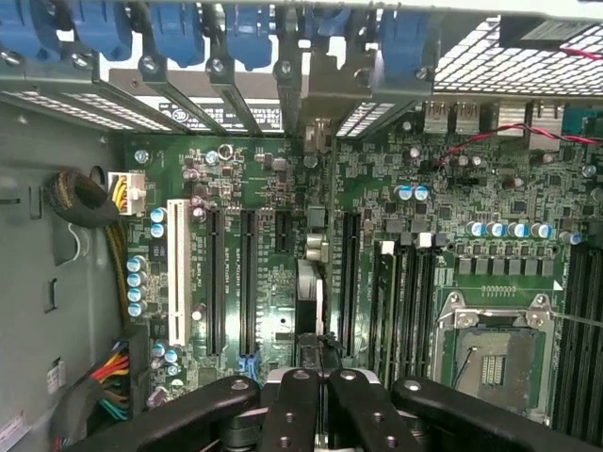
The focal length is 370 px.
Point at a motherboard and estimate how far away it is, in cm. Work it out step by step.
Location: (438, 263)
Opposite edges: (130, 259), (567, 275)
Size in pixels = √((567 - 130)² + (275 - 259)²) = 437 px
Physical size ≈ 27.0 cm
Distance = focal length · physical size / size in pixels = 370 · 27.0 / 437 = 22.9 cm
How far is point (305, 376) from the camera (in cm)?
10.9
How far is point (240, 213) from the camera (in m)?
0.221
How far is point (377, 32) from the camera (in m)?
0.103
